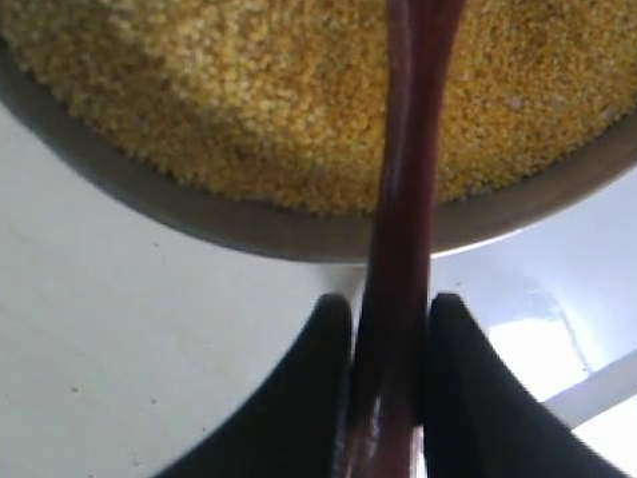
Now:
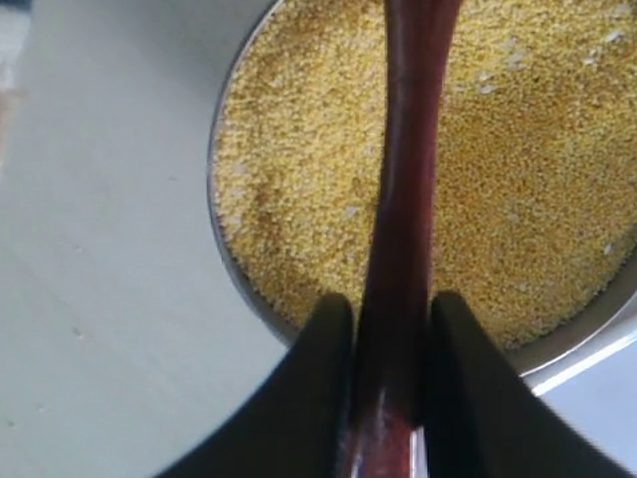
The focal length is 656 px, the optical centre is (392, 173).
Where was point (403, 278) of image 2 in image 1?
moved
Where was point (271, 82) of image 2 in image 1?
out of view
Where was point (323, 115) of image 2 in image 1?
out of view
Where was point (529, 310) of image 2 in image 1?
[518, 138]
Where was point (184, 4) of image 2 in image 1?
out of view
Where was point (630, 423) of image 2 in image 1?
[553, 268]
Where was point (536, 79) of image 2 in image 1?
out of view
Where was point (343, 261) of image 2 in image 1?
[221, 28]
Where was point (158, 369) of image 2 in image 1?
out of view
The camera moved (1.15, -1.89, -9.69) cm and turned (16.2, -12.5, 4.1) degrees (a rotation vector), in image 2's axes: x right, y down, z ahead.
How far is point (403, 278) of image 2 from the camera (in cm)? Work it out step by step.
Same point in image 1: it moved, so can't triangulate
Depth ~ 10.3 cm
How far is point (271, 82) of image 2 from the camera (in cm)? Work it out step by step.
Same point in image 1: out of view, so can't triangulate
Depth ~ 18.4 cm
